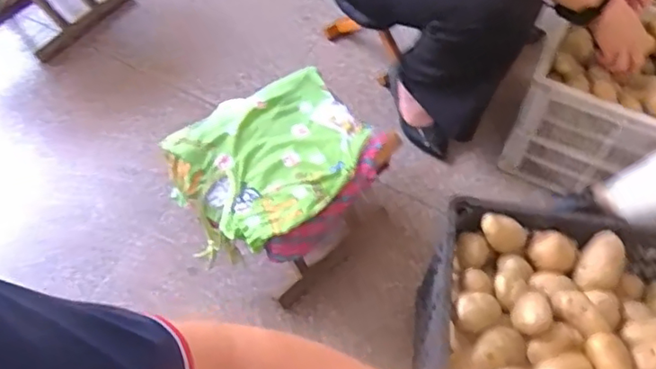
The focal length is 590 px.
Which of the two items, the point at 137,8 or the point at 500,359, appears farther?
the point at 137,8

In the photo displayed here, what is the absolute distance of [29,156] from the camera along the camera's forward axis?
123.8cm

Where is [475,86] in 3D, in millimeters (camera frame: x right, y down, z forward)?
(279, -184, 1114)

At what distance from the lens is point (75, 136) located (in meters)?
1.269

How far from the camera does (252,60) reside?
141.4 centimetres

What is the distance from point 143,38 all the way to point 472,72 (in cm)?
79.0

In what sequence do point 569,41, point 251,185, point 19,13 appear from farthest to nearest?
point 19,13, point 569,41, point 251,185

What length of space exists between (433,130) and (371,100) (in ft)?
0.511

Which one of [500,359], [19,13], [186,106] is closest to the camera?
[500,359]

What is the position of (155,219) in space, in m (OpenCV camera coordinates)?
(-0.332, 0.066, 1.132)

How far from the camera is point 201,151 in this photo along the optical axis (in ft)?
3.081

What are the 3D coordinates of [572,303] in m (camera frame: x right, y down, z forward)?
(0.313, 0.152, 0.753)

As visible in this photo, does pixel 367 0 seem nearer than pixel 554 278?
No

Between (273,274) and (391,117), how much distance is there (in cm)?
45.4

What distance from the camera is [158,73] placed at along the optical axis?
139.1cm

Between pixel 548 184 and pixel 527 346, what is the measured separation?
0.555 meters

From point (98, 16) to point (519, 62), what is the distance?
1015mm

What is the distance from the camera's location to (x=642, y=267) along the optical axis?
885 mm

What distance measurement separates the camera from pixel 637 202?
0.945 meters

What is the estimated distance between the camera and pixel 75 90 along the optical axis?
135.3 centimetres

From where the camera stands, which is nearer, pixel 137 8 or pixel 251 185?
pixel 251 185

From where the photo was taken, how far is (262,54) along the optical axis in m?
1.421

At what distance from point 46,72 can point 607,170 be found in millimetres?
1242
